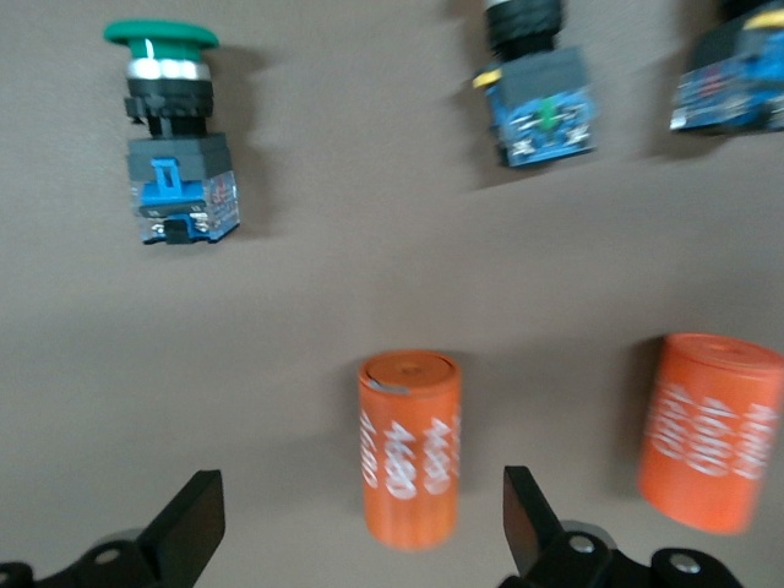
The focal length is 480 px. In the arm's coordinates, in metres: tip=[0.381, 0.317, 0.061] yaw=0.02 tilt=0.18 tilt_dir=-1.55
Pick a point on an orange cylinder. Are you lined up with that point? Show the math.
Orange cylinder: pixel (409, 388)
Going straight down, the gripper lands at: (371, 424)
Error right in the image ≈ 0.016 m
Error up in the image ≈ 0.017 m
Image right, in the arm's axes = (cos(yaw), sin(yaw)) = (cos(0.02), sin(0.02)) = (1.000, 0.020)
Image up, in the arm's axes = (-sin(yaw), cos(yaw)) = (-0.020, 1.000)
Move = error right × image right + error up × image up = 0.016 × (1.000, 0.020) + 0.017 × (-0.020, 1.000) = (0.016, 0.017) m
Target = tip + move = (0.381, 0.317) + (0.016, 0.017) = (0.397, 0.334) m
Distance to move = √(0.016² + 0.017²) = 0.023 m
Lined up (within 0.02 m)? 0.023 ≥ 0.02, so no
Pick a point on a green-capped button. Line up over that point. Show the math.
Green-capped button: pixel (156, 39)
Going straight down, the gripper lands at: (371, 424)
Error right in the image ≈ -0.069 m
Error up in the image ≈ 0.147 m
Image right, in the arm's axes = (cos(yaw), sin(yaw)) = (cos(0.02), sin(0.02)) = (1.000, 0.020)
Image up, in the arm's axes = (-sin(yaw), cos(yaw)) = (-0.020, 1.000)
Move = error right × image right + error up × image up = -0.069 × (1.000, 0.020) + 0.147 × (-0.020, 1.000) = (-0.072, 0.146) m
Target = tip + move = (0.381, 0.317) + (-0.072, 0.146) = (0.309, 0.463) m
Distance to move = √((-0.072)² + 0.146²) = 0.163 m
Already lined up (within 0.02 m)? 0.163 ≥ 0.02, so no
